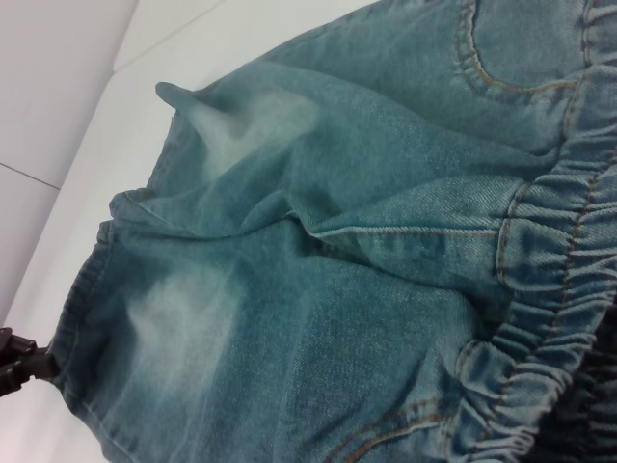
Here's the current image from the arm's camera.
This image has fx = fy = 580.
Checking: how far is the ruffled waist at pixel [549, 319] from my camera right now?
about 21.1 cm
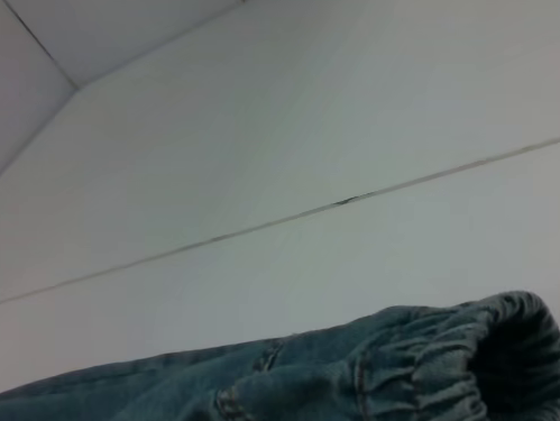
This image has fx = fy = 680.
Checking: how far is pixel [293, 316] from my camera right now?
about 37.7 cm
